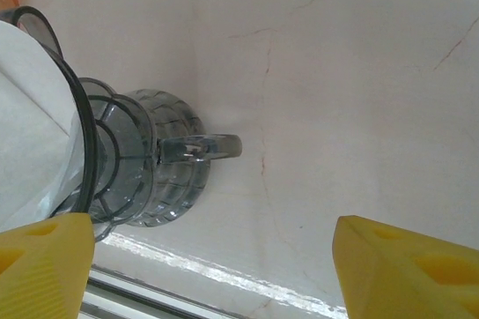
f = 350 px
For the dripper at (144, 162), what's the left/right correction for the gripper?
Should be 0.039 m to the left.
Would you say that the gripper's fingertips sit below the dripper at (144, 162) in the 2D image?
Yes.
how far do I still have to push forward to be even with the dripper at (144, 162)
0.093 m along the approach axis.
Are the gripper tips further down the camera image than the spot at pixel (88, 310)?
No.
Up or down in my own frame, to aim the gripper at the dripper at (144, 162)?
Move the gripper down.
